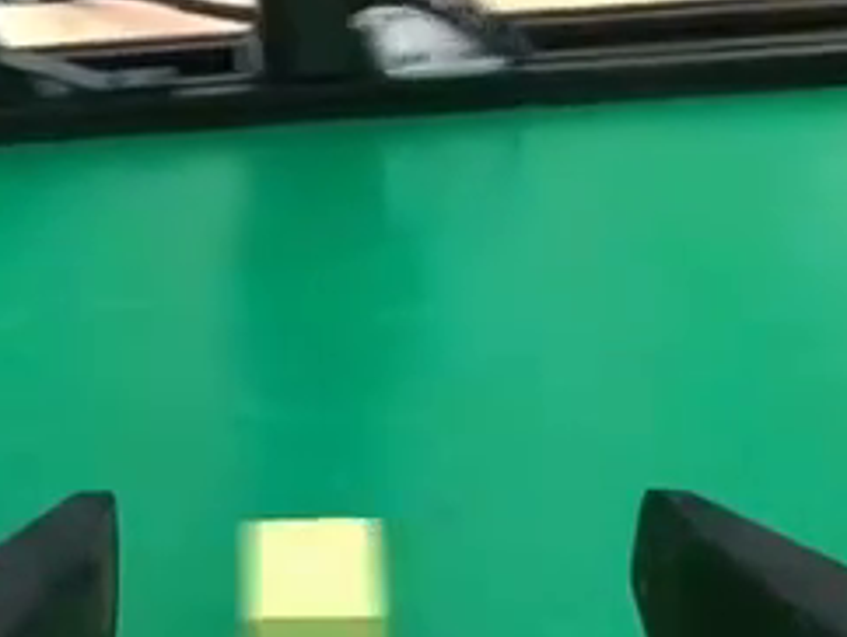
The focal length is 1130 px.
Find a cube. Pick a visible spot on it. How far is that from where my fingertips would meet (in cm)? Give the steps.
Where the fingertips would meet: at (383, 534), depth: about 10.9 cm
Cube: at (313, 607), depth: about 25.1 cm
Ahead = object depth - fingertip depth = 25.1 - 10.9 = 14.2 cm
Right of the fingertips: about -0.2 cm
Down from the fingertips: about 4.0 cm
Straight-line distance = sqrt(ahead^2 + right^2 + down^2) = sqrt(14.2^2 + (-0.2)^2 + 4.0^2) = 14.8 cm
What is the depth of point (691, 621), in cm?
9.3
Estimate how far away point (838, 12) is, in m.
0.528
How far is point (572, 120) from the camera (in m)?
0.494
